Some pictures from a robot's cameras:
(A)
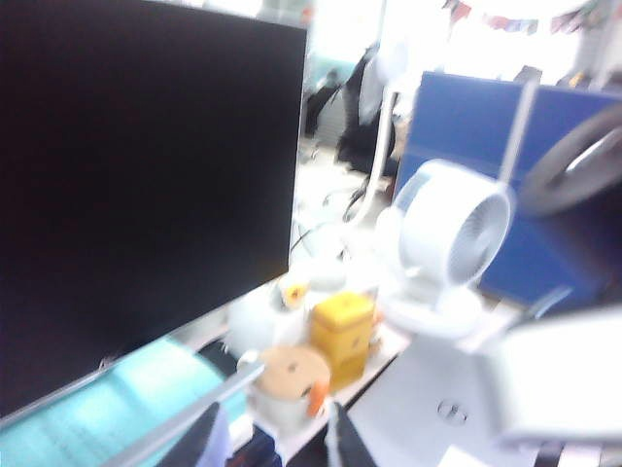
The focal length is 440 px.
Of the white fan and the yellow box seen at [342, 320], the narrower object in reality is the yellow box.
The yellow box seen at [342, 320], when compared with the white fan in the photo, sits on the left.
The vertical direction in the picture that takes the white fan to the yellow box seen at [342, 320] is down.
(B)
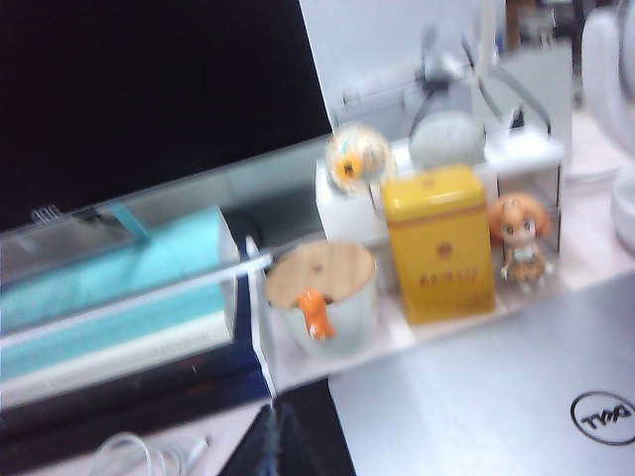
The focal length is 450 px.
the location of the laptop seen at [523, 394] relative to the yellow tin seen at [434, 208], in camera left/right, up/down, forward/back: 2.1 inches to the right, 5.5 inches down and 1.9 inches back
